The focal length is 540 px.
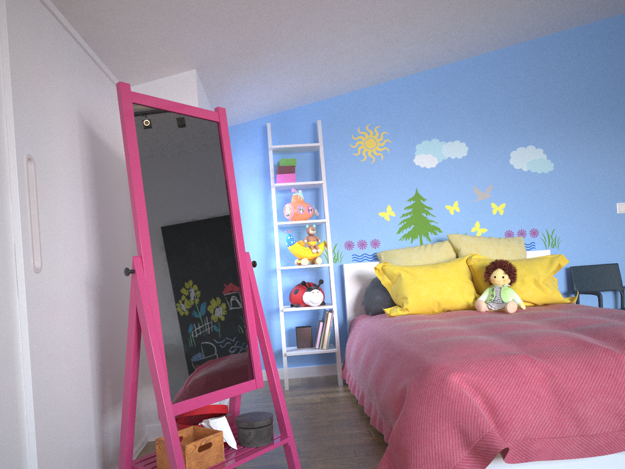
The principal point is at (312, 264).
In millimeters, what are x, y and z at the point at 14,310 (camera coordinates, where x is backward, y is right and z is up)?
(-1481, -815, -127)

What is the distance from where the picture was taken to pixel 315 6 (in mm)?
2436

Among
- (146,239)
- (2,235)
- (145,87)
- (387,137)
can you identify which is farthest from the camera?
(387,137)

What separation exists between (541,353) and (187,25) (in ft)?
6.32

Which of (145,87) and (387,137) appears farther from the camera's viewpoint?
(387,137)

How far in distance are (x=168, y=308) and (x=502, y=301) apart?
2126 mm

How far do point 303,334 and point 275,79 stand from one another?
66.4 inches

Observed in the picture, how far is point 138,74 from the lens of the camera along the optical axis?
2577 mm

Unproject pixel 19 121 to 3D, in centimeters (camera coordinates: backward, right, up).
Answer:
(-154, -84, 41)

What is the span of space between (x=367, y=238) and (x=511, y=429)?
233 cm

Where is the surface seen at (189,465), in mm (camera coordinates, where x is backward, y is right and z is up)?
(-1742, -396, -649)

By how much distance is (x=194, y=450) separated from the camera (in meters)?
1.76

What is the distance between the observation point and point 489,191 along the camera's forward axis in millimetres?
4063

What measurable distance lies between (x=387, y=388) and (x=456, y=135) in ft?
7.99

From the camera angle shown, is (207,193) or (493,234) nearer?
(207,193)

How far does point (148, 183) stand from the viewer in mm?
1866

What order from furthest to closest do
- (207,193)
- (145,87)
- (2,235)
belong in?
(145,87)
(207,193)
(2,235)

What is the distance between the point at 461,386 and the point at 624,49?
141 inches

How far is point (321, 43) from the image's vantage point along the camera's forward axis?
289 cm

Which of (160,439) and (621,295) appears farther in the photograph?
(621,295)

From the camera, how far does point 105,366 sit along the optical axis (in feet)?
7.03

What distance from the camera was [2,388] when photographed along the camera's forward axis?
139cm

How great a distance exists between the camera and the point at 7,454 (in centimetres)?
139
